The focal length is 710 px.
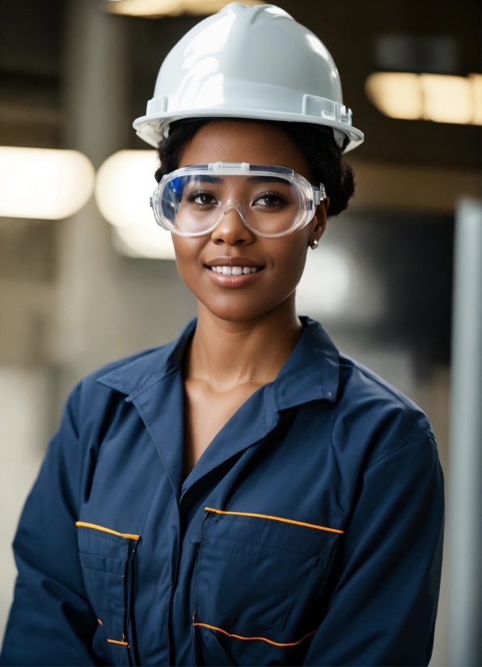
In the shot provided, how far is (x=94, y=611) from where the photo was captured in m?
1.52

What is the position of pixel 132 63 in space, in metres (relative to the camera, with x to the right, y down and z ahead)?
(-0.44, -1.10, 2.88)

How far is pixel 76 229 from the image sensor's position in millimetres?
2926

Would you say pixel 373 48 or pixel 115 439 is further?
pixel 373 48

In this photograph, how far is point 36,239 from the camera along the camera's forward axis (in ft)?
9.55

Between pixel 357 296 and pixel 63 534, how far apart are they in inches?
69.7

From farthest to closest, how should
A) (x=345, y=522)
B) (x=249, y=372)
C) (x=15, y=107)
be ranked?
(x=15, y=107) > (x=249, y=372) > (x=345, y=522)

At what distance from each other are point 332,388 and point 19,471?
194 centimetres

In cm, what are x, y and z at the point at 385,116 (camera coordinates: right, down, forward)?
(60, -90, 294)

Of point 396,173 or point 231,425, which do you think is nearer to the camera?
point 231,425

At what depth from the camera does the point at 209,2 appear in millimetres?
2848

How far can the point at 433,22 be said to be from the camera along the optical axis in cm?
295

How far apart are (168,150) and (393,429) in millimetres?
739

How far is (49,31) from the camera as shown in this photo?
289 centimetres

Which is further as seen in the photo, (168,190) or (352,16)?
(352,16)

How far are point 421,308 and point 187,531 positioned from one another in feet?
6.34

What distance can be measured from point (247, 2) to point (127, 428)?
215cm

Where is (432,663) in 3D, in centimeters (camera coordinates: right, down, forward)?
(77, 133, 285)

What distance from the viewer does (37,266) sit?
2.92 metres

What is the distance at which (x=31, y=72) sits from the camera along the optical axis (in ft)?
9.45

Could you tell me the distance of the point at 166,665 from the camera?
1.32 meters

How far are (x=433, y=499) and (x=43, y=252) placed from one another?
211 cm

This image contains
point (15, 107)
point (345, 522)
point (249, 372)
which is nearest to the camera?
point (345, 522)
